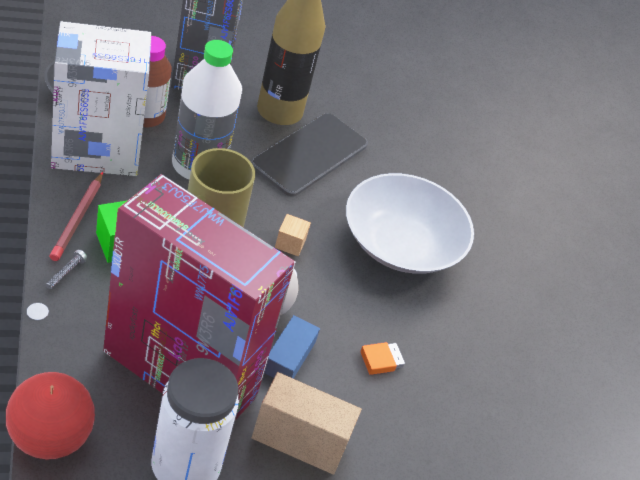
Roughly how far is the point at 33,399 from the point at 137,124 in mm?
368

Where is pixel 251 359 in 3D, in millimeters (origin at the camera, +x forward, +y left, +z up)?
(1018, 63, -110)

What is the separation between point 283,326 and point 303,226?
12.7 cm

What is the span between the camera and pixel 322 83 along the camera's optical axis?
1471 mm

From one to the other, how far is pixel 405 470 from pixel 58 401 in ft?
1.134

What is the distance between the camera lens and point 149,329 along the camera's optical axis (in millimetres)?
1045

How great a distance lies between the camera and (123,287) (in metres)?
1.030

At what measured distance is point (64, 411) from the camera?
98.4cm

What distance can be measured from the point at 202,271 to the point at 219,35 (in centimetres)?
47.6

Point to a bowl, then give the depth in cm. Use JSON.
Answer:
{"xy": [409, 223], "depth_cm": 132.2}

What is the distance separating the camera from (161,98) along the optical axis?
4.339ft

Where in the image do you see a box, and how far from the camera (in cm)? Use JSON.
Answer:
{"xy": [191, 290], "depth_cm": 97.1}

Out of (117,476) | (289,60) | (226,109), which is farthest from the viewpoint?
(289,60)

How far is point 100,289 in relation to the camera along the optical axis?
3.834 feet

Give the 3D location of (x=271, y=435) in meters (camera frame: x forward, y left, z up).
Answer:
(1.069, 0.047, -0.188)

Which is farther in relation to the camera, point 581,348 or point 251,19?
point 251,19

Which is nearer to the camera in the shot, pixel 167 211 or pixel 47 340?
pixel 167 211

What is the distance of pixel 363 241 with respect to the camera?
1.274 metres

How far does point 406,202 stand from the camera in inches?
52.38
